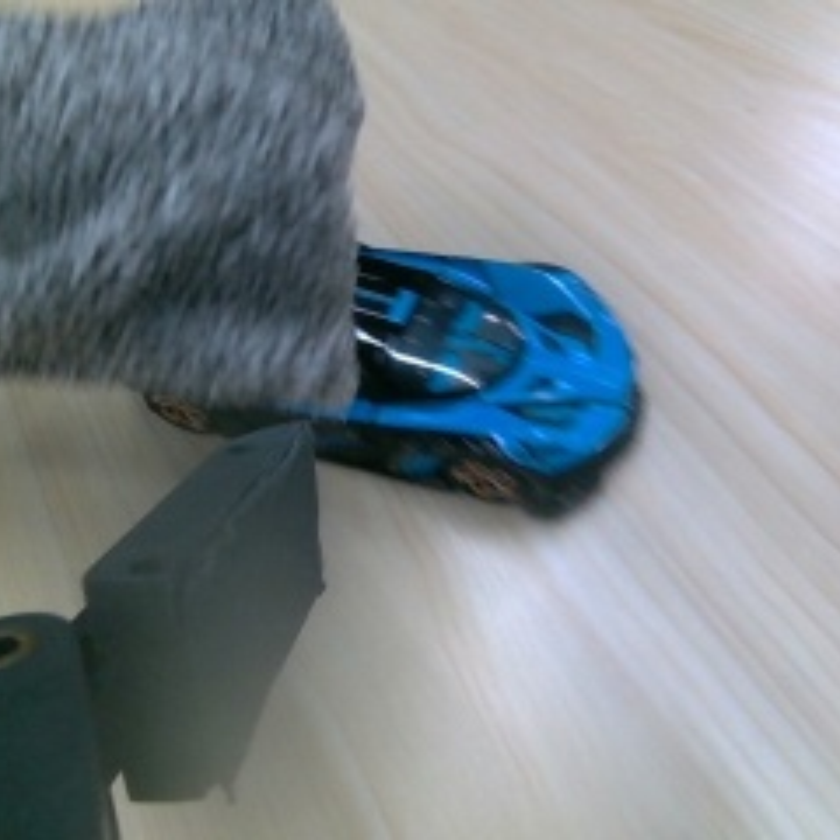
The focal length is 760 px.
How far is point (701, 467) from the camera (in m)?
0.20
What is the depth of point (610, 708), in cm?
16.7
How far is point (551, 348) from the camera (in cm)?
19.9
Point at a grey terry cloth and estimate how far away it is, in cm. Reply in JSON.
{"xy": [68, 208], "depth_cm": 11.9}
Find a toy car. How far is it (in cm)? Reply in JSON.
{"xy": [491, 414], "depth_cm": 18.6}
